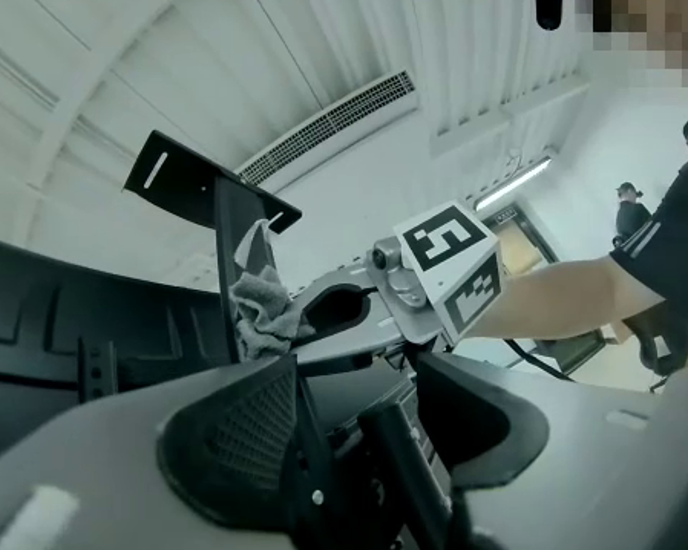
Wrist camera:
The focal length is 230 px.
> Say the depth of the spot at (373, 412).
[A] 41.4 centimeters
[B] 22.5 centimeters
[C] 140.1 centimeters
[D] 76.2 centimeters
[B]
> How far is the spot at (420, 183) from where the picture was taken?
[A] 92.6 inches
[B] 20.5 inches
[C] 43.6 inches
[A]
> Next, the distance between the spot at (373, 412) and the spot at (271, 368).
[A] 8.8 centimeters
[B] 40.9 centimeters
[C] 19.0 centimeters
[C]
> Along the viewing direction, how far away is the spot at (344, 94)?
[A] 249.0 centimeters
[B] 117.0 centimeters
[B]
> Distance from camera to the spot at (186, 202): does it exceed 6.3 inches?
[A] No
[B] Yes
[B]
